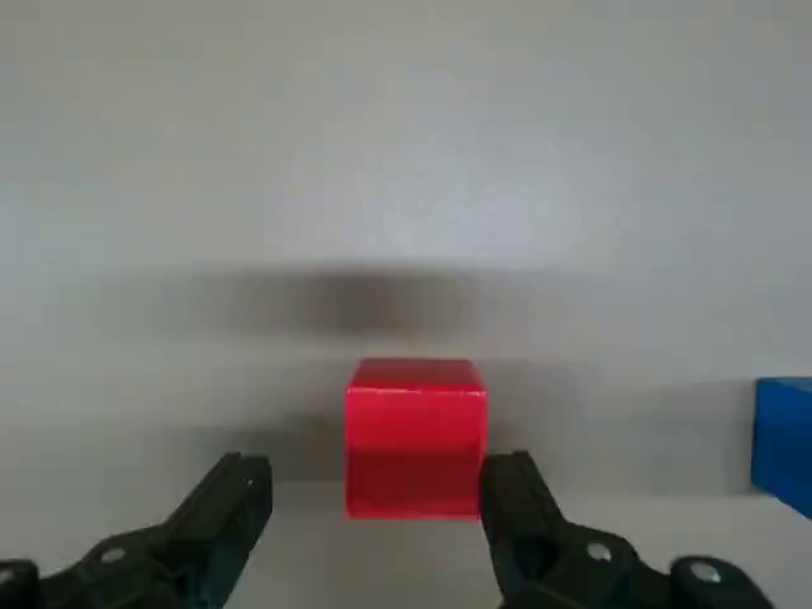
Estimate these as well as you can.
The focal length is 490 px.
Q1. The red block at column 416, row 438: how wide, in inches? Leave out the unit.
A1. 1.9

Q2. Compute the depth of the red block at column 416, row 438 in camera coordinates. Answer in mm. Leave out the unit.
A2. 169

